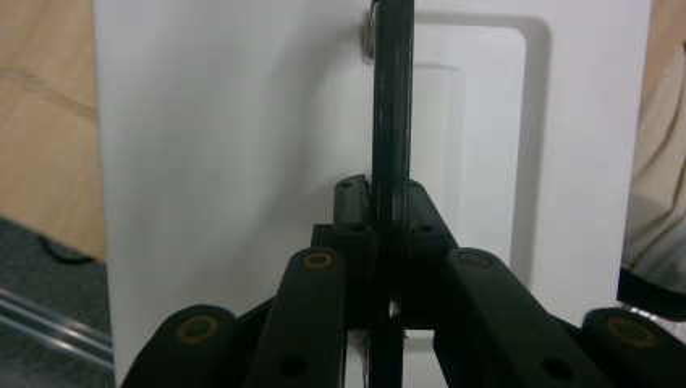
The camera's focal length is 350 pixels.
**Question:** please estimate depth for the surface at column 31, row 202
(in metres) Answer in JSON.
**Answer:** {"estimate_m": 0.211}

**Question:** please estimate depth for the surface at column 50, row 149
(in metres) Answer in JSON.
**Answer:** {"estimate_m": 0.205}

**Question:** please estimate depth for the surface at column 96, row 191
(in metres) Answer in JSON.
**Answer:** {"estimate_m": 0.212}

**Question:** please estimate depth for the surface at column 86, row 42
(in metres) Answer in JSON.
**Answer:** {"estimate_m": 0.196}

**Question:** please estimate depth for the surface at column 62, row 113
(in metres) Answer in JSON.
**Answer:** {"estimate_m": 0.202}

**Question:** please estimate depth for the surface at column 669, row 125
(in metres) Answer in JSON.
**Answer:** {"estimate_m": 0.273}

